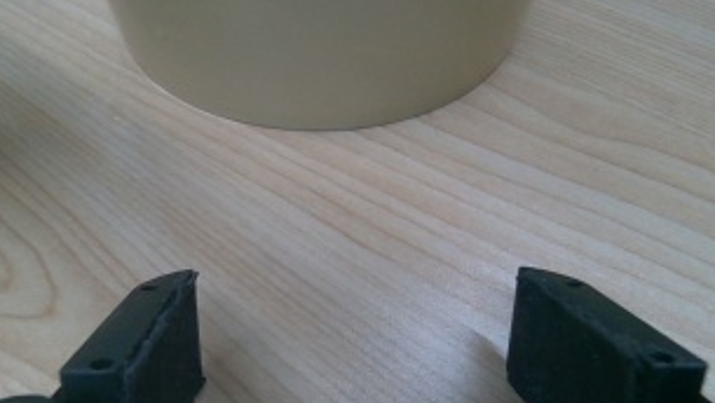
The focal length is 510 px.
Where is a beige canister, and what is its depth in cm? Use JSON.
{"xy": [291, 57], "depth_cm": 12.0}
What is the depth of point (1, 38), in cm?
16.2
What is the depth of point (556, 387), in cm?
7.4
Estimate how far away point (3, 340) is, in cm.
10.9
